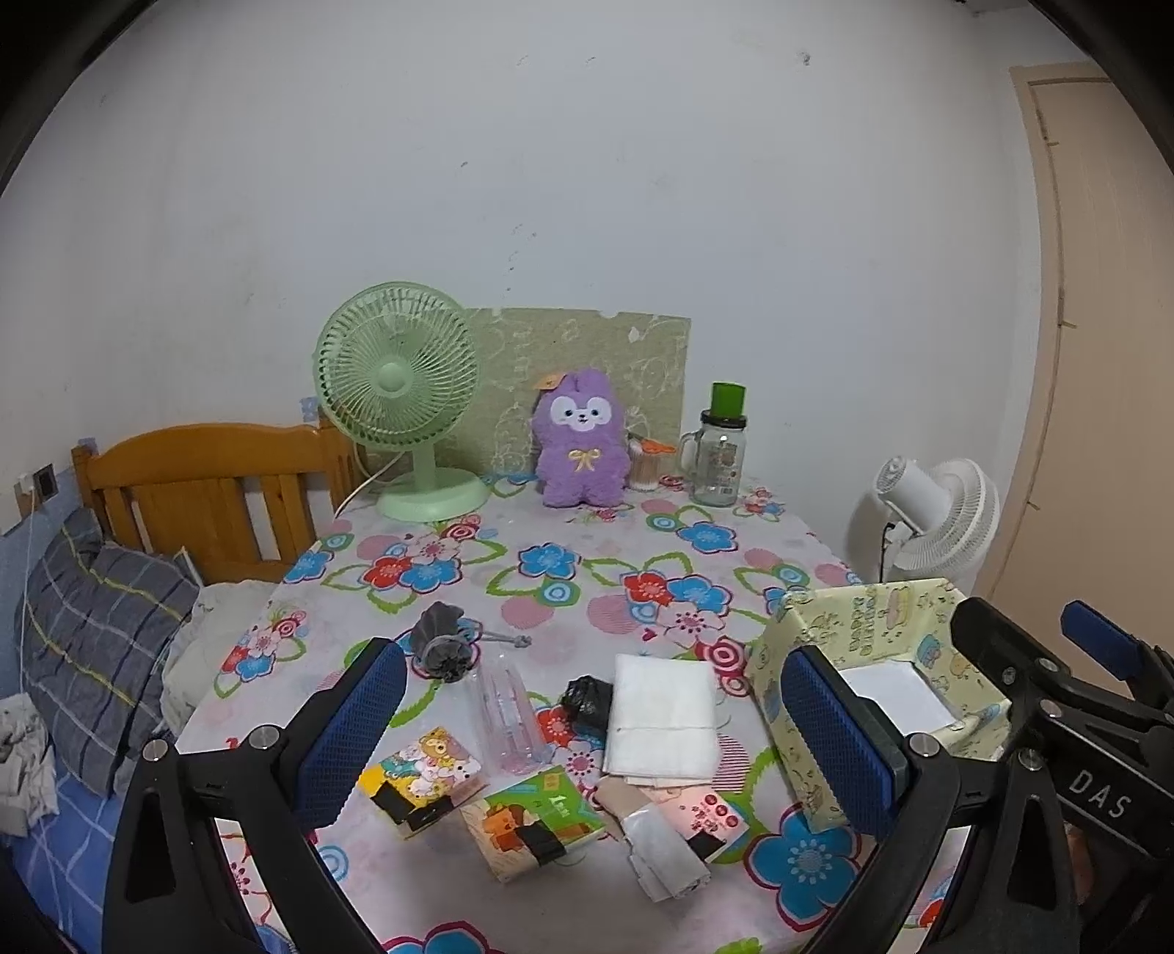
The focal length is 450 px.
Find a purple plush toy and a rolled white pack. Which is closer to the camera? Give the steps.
Purple plush toy: at (580, 448), depth ≈ 65.0 cm
Rolled white pack: at (657, 841), depth ≈ 21.2 cm
Depths: 21.2 < 65.0
Closer to the camera: rolled white pack
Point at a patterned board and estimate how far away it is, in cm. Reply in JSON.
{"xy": [580, 360], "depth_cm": 71.9}
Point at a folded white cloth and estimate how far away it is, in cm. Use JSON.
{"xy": [665, 716], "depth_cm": 26.8}
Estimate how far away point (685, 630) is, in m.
0.42
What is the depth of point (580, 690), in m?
0.29
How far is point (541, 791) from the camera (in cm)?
23.5
